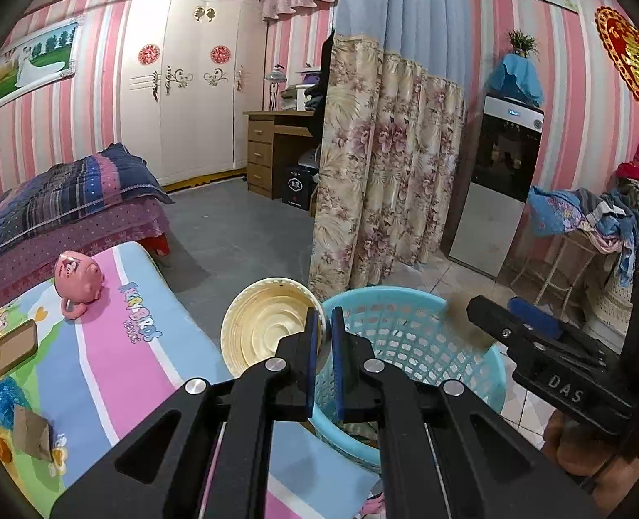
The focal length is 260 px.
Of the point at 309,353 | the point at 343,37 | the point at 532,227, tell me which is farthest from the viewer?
the point at 532,227

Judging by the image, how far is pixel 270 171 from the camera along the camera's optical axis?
1980 millimetres

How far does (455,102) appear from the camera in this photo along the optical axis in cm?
86.0

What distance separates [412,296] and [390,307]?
3.7cm

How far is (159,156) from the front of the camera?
1.93m

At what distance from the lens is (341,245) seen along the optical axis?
2.735 feet

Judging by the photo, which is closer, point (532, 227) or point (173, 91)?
point (532, 227)

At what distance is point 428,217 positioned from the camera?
1141 millimetres

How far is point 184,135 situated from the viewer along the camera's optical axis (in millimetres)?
2022

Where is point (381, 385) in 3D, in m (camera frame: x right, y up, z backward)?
(0.018, -0.038, -0.069)

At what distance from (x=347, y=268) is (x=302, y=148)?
4.883 ft

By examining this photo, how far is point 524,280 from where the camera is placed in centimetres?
128.3

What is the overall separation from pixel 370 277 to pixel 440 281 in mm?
456

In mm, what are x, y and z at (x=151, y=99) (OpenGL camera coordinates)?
(-1514, 1417, -1599)

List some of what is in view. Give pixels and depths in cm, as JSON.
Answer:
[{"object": "paper bowl", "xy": [265, 325], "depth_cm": 14.0}]

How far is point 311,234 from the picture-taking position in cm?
160.4

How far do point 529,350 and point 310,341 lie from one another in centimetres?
10.8

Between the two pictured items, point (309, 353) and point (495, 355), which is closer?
point (309, 353)
